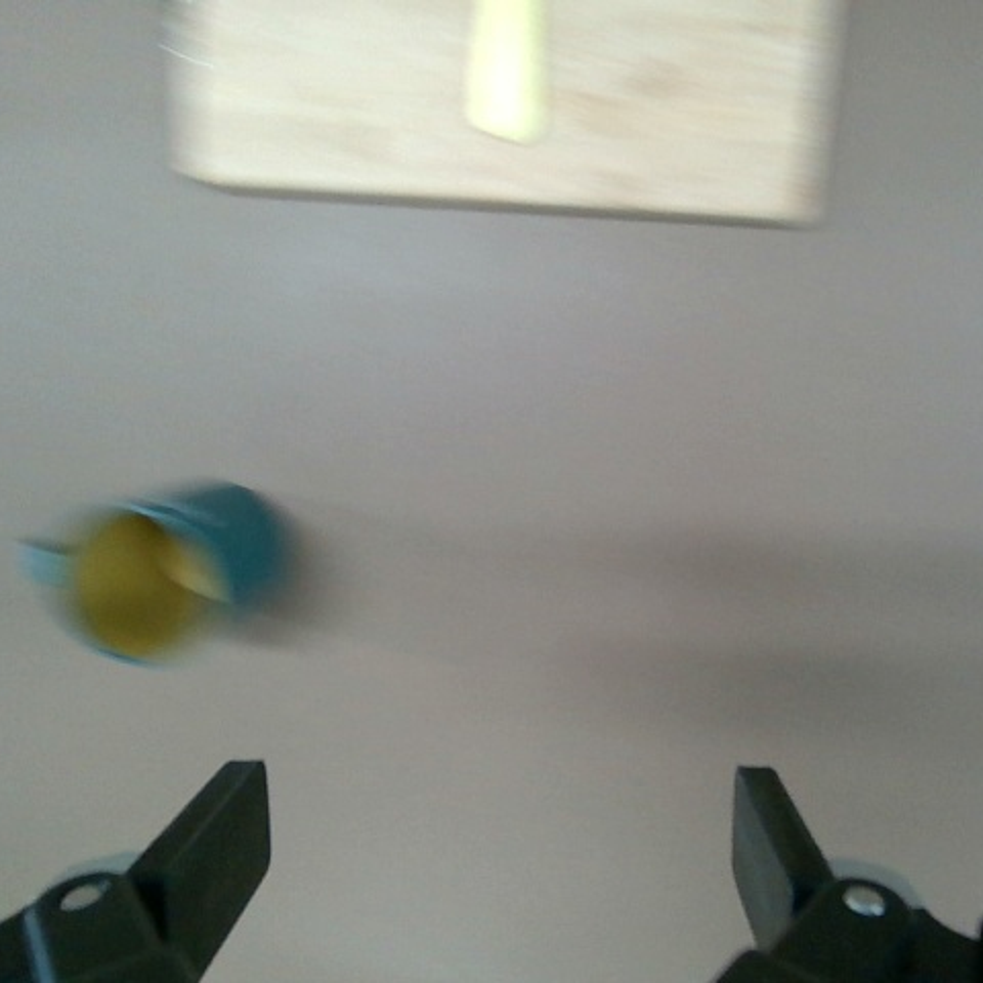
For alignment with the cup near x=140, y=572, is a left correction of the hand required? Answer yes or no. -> Yes
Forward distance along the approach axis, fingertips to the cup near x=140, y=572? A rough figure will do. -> 28 cm
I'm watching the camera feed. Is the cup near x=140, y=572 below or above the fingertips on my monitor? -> Above
